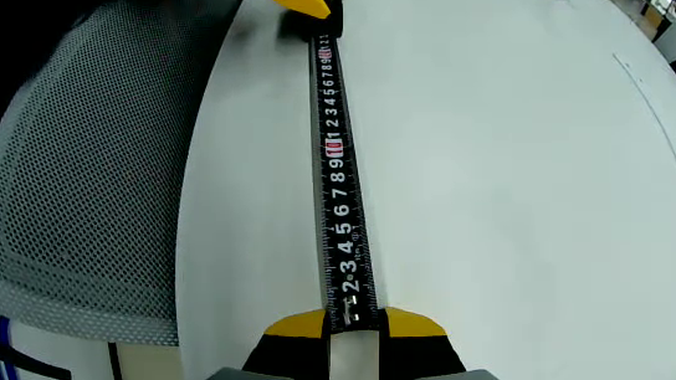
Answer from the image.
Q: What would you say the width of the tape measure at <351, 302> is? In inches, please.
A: The tape measure at <351, 302> is approximately 0.8 in in width.
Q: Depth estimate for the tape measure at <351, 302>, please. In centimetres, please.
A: The depth of the tape measure at <351, 302> is 10.7 cm.
